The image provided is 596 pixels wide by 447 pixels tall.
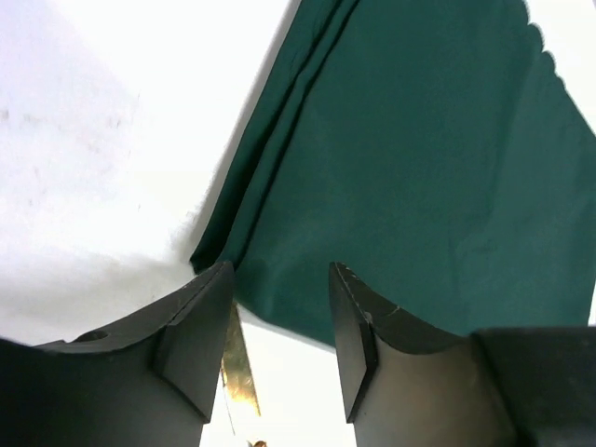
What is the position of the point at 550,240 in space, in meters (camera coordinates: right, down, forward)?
(0.273, 0.013, 0.393)

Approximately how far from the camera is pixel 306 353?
225 mm

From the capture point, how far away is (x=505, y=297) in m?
0.34

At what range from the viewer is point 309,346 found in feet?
0.74

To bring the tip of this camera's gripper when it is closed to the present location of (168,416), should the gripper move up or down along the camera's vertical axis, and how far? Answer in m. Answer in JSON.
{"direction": "down", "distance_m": 0.023}

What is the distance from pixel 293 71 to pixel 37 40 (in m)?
0.12

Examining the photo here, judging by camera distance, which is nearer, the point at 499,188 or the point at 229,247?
the point at 229,247

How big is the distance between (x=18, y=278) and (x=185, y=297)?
94 millimetres

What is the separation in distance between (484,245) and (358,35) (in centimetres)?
20.8

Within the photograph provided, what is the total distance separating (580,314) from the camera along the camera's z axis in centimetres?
42.6

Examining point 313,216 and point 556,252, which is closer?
point 313,216

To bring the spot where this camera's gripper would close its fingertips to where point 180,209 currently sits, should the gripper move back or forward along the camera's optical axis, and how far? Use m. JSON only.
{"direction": "forward", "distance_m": 0.032}

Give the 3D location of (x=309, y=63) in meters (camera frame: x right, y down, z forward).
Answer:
(0.005, -0.098, 0.216)

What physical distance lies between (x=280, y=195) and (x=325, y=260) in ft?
0.17

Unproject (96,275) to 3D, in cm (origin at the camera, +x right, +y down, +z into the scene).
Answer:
(-9.2, 2.1, 16.2)

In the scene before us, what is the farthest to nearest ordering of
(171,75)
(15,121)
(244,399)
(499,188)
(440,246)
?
(499,188)
(440,246)
(244,399)
(171,75)
(15,121)

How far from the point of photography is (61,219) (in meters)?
0.15

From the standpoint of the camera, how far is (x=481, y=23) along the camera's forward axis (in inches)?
12.40

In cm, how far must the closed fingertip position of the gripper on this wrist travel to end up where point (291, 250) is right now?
5.6

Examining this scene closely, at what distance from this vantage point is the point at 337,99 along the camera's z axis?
0.22m

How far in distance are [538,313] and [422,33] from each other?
301 millimetres

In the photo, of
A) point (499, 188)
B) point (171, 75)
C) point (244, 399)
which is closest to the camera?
point (171, 75)

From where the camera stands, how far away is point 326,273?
0.730ft

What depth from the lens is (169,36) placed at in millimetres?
177

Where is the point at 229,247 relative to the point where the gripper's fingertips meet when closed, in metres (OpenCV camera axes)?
(-0.031, -0.007, 0.039)
